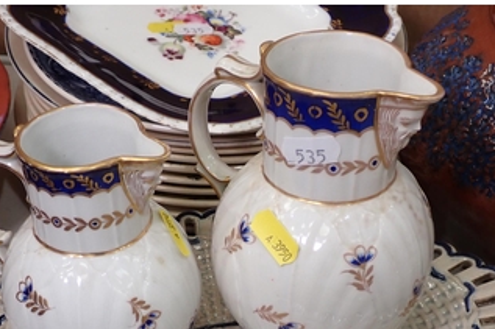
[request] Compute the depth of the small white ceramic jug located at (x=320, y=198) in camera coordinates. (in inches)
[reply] 26.3 inches
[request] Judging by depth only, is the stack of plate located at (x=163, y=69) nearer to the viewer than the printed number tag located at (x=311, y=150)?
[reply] no
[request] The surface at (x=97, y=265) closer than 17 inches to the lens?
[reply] no
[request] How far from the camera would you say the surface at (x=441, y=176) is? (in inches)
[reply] 32.0 inches
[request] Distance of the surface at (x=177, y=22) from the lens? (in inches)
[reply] 36.7 inches
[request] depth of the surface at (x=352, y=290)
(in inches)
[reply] 26.5 inches
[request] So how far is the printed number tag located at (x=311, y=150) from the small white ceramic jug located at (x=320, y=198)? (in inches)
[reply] 1.1 inches
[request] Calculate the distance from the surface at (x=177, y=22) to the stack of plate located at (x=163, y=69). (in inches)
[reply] 3.1 inches
